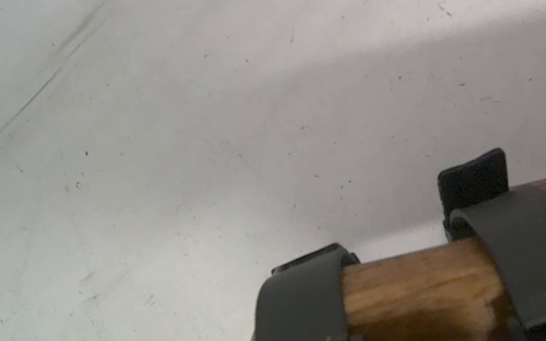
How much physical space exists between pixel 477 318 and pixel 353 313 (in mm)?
22

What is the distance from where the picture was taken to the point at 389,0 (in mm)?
197

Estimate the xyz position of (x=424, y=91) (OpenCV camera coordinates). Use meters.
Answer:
(0.066, -0.032, 0.192)

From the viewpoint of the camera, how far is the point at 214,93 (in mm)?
212

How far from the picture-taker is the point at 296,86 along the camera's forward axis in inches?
8.04

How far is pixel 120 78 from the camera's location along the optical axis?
0.222 meters

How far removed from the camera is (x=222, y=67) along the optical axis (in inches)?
8.33

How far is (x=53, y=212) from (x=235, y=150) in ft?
0.278

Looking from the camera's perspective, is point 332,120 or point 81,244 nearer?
point 332,120

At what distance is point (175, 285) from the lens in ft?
0.699

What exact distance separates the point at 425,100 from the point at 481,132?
0.089ft

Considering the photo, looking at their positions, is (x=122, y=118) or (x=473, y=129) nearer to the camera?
(x=473, y=129)

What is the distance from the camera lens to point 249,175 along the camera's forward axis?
0.681ft

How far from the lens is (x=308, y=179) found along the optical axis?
202 mm

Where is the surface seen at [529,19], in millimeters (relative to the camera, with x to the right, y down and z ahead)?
(112, -61, 184)

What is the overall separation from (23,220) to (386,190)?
0.160 metres

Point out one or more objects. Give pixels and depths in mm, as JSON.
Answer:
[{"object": "stand", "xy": [419, 312], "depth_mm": 82}]
